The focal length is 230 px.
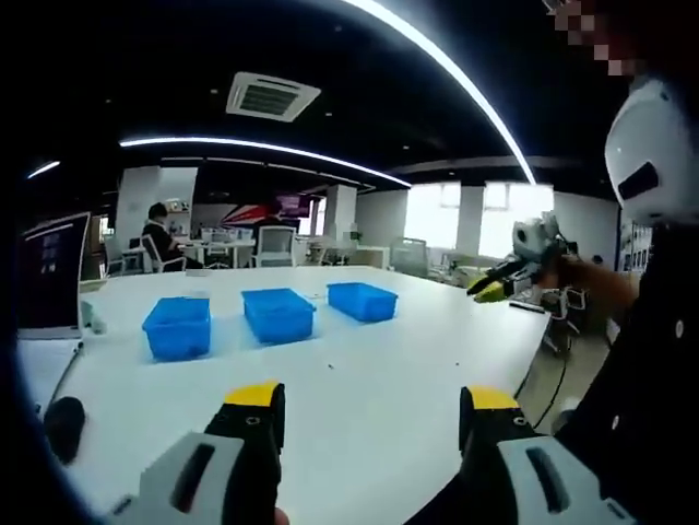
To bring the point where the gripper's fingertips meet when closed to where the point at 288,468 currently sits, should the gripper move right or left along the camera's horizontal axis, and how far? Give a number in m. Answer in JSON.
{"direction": "left", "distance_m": 0.063}

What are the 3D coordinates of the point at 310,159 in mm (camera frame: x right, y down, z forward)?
(-1147, -2559, 4156)

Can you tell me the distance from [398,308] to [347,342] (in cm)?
26.5

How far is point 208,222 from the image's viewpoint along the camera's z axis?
4.129 meters

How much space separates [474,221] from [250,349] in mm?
4936

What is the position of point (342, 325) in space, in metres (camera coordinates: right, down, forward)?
(-0.051, 0.090, 0.487)

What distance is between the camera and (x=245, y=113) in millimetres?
1904

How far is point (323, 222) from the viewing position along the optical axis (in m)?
5.173

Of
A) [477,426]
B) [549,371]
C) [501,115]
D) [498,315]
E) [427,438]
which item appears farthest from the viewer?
[501,115]

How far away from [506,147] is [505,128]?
0.847m

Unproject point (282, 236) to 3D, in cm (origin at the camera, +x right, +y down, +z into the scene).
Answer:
(-99.4, -55.2, 256.2)

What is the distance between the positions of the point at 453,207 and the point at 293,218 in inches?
133.31

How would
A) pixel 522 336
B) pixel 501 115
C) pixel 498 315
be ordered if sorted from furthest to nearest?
pixel 501 115 > pixel 498 315 > pixel 522 336

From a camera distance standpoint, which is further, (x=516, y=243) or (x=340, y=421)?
(x=516, y=243)

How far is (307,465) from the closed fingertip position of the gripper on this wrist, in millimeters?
120

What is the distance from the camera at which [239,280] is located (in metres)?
0.787

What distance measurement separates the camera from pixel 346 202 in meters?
5.162

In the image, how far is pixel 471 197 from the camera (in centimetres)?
433.8

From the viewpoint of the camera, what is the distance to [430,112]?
2169mm

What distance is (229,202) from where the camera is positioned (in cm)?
436.7

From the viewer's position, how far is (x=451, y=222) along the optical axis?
4.668 meters

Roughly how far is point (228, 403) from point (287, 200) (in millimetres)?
3437

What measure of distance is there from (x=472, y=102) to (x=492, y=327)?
102.51 inches

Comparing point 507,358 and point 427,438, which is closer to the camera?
point 427,438

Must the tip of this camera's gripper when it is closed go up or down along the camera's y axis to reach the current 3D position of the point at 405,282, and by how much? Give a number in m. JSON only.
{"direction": "up", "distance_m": 0.054}

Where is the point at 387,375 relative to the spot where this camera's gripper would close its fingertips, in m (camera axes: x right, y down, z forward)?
(0.033, 0.082, 0.189)

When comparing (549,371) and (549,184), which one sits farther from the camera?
(549,184)
